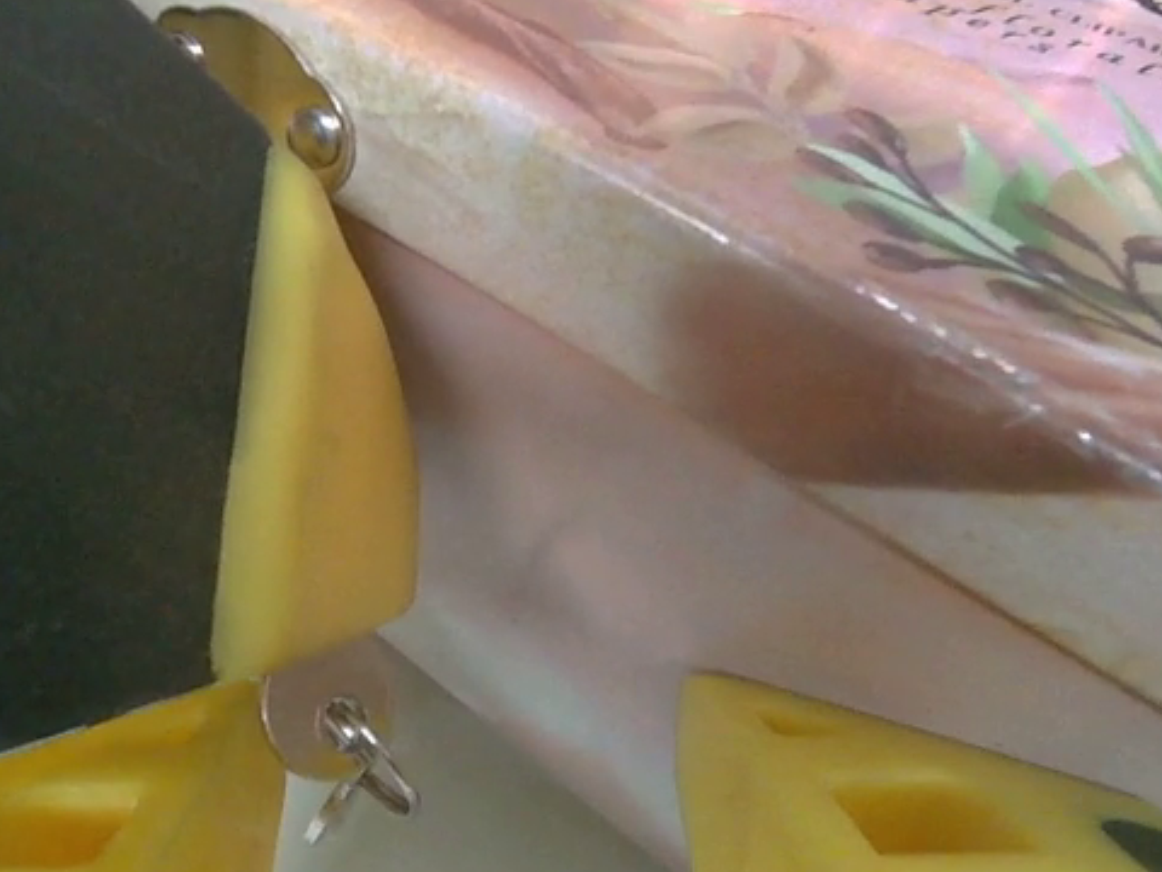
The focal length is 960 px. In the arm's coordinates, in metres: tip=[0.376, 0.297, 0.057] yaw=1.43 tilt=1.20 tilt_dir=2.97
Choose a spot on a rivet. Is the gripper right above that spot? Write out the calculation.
Rivet: pixel (318, 136)
Where the gripper would land: (454, 865)
Offset right in the picture ≈ -0.017 m
Offset up in the picture ≈ 0.032 m
Picture right, in the arm's axes = (cos(yaw), sin(yaw)) = (cos(1.43), sin(1.43)) = (0.140, 0.990)
Picture up, in the arm's axes = (-sin(yaw), cos(yaw)) = (-0.990, 0.140)
Move = offset right · picture right + offset up · picture up = -0.017 · (0.140, 0.990) + 0.032 · (-0.990, 0.140) = (-0.034, -0.012) m
Target = tip + move = (0.376, 0.297) + (-0.034, -0.012) = (0.342, 0.285) m
Distance to move = √((-0.034)² + (-0.012)²) = 0.036 m
Lined up (within 0.02 m)? 0.036 ≥ 0.02, so no
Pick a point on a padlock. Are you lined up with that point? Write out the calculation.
Padlock: pixel (323, 725)
Where the gripper would land: (454, 865)
Offset right in the picture ≈ -0.015 m
Offset up in the picture ≈ -0.001 m
Picture right, in the arm's axes = (cos(yaw), sin(yaw)) = (cos(1.43), sin(1.43)) = (0.140, 0.990)
Picture up, in the arm's axes = (-sin(yaw), cos(yaw)) = (-0.990, 0.140)
Move = offset right · picture right + offset up · picture up = -0.015 · (0.140, 0.990) + (-0.001) · (-0.990, 0.140) = (-0.001, -0.015) m
Target = tip + move = (0.376, 0.297) + (-0.001, -0.015) = (0.375, 0.282) m
Distance to move = √((-0.001)² + (-0.015)²) = 0.015 m
Lined up (within 0.02 m)? 0.015 < 0.02, so yes
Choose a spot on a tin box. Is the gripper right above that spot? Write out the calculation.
Tin box: pixel (778, 49)
Where the gripper would land: (454, 865)
Offset right in the picture ≈ 0.023 m
Offset up in the picture ≈ 0.040 m
Picture right, in the arm's axes = (cos(yaw), sin(yaw)) = (cos(1.43), sin(1.43)) = (0.140, 0.990)
Picture up, in the arm's axes = (-sin(yaw), cos(yaw)) = (-0.990, 0.140)
Move = offset right · picture right + offset up · picture up = 0.023 · (0.140, 0.990) + 0.040 · (-0.990, 0.140) = (-0.036, 0.028) m
Target = tip + move = (0.376, 0.297) + (-0.036, 0.028) = (0.340, 0.325) m
Distance to move = √((-0.036)² + 0.028²) = 0.046 m
Lined up (within 0.02 m)? 0.046 ≥ 0.02, so no
